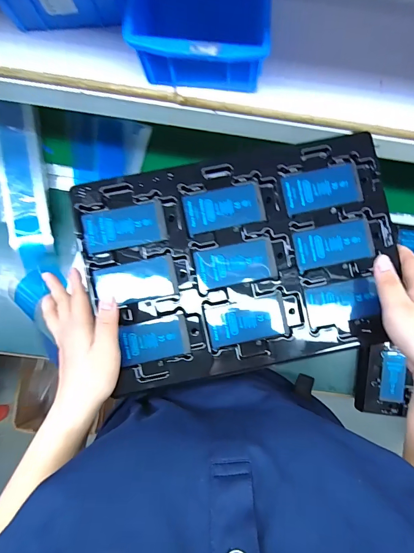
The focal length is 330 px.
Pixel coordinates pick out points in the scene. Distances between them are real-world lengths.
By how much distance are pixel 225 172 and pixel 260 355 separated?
7.96 inches

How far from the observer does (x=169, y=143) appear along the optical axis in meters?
0.626

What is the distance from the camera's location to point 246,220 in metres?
0.369

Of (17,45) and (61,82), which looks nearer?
(61,82)

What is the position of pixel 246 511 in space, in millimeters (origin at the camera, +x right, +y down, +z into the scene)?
(23, 139, 179)

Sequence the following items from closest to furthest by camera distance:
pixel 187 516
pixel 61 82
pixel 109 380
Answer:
pixel 187 516 < pixel 109 380 < pixel 61 82

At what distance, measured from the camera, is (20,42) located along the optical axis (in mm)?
458

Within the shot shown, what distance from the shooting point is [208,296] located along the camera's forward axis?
0.355m

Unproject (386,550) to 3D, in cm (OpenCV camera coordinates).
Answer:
(10.0, 15.3, 16.0)

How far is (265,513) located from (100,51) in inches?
22.81

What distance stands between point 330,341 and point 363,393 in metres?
0.278

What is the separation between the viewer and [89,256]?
372mm

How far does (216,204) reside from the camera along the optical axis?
37.5 cm

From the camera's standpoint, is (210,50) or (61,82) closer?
(210,50)

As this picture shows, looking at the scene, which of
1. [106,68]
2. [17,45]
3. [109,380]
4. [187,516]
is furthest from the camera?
[106,68]

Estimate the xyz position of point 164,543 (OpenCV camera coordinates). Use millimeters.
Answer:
(-23, 148, 170)

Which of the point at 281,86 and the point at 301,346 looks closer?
the point at 301,346

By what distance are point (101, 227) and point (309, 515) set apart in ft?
1.062

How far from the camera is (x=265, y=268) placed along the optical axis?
0.362 m

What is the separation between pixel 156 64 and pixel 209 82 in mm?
55

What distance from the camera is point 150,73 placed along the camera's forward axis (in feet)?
1.237

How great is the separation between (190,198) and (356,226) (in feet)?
0.602

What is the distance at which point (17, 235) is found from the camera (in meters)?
0.600
